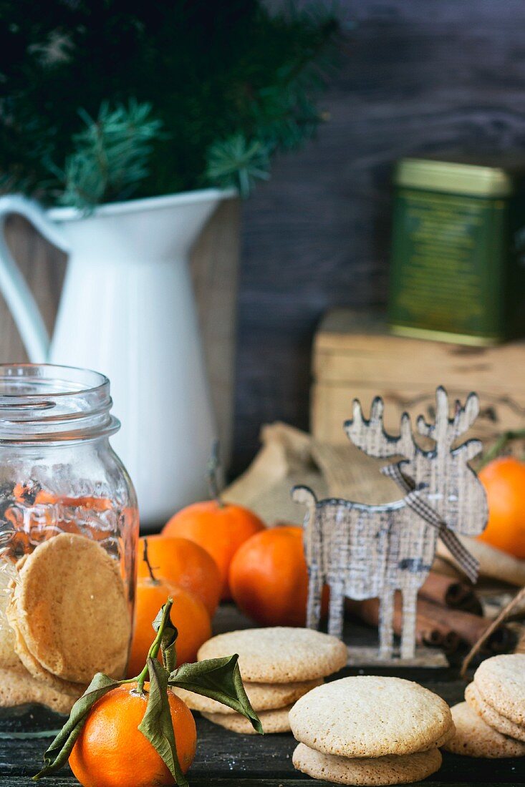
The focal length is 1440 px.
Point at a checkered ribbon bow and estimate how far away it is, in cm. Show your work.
Position in the image: (434, 521)
Endpoints: (387, 465), (477, 577)
Size in pixels = √((477 - 387)² + (577 - 465)²) = 144 px
Actual size ≈ 6.7 cm
Depth = focal length × actual size / size in pixels = 1440 × 6.7 / 144 = 67.0 cm
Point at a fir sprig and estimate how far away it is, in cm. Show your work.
Position in the image: (109, 155)
Endpoints: (71, 204), (149, 104)
Size in pixels = √((149 - 71)² + (204 - 104)²) = 127 px
Actual size ≈ 6.9 cm
Depth = focal length × actual size / size in pixels = 1440 × 6.9 / 127 = 78.2 cm
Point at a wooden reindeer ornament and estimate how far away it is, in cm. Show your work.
Position in the image: (397, 524)
Endpoints: (333, 632), (470, 394)
Size in pixels = √((470 - 333)² + (632 - 394)²) = 275 px
Actual size ≈ 12.8 cm
Depth = focal length × actual size / size in pixels = 1440 × 12.8 / 275 = 67.0 cm
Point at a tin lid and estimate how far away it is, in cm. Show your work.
Position in the image: (459, 177)
Endpoints: (394, 172), (522, 180)
Size in pixels = √((522 - 394)² + (180 - 172)²) = 128 px
Actual size ≈ 8.2 cm
Depth = focal length × actual size / size in pixels = 1440 × 8.2 / 128 = 92.2 cm
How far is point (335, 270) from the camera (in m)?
1.072
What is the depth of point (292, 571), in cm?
70.0
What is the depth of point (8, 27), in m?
0.817
